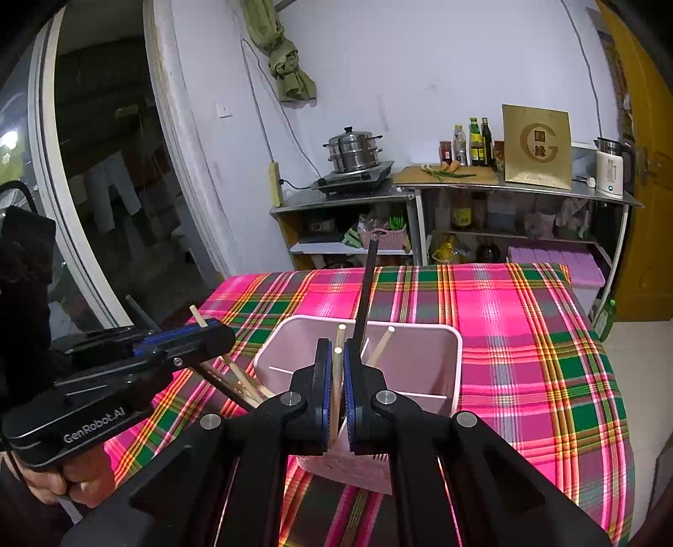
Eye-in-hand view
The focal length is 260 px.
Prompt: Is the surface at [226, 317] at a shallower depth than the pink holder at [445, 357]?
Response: no

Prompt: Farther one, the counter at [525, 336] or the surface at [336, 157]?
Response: the surface at [336, 157]

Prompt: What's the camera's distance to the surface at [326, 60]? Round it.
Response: 110 centimetres

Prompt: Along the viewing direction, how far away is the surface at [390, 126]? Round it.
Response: 123 centimetres

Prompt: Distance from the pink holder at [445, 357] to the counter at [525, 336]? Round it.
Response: 21 centimetres

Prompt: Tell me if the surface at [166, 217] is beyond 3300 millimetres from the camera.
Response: no

